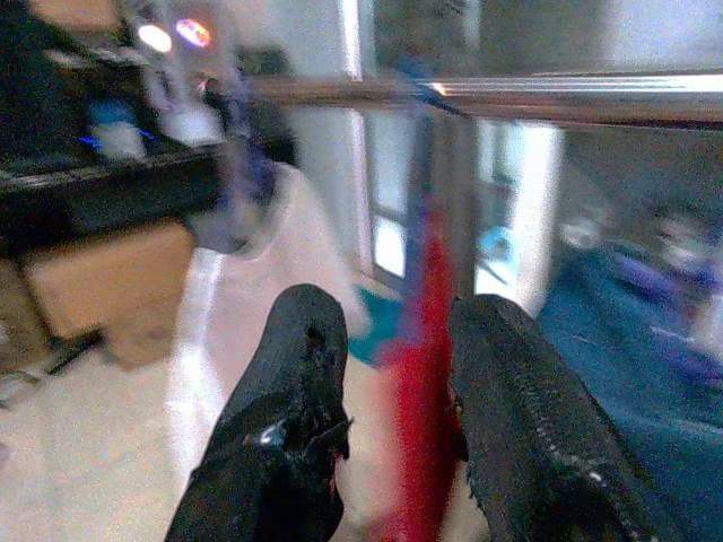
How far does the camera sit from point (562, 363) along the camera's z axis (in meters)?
0.072

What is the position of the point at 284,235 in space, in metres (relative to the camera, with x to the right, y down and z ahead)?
(-0.078, -0.030, 0.465)

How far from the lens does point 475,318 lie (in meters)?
0.084

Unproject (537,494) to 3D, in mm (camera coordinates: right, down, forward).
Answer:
(22, 29, 57)

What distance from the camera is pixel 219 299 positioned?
0.348 m

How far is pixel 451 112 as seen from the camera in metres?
0.228

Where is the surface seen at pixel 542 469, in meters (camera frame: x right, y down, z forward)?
(0.023, 0.025, 0.057)

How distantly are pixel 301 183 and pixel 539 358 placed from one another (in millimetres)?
459

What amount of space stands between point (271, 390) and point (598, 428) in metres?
0.044

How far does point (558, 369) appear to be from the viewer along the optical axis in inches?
2.72

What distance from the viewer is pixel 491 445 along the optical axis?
0.070m

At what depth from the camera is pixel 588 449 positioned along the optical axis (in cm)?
5.6

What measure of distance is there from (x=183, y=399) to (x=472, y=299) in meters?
0.305

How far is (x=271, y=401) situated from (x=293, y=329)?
1.6cm

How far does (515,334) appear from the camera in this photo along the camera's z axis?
3.05 inches

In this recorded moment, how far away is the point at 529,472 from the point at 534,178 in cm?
78.2

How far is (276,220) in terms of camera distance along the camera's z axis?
1.535 ft

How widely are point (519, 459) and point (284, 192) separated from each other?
44.4 centimetres
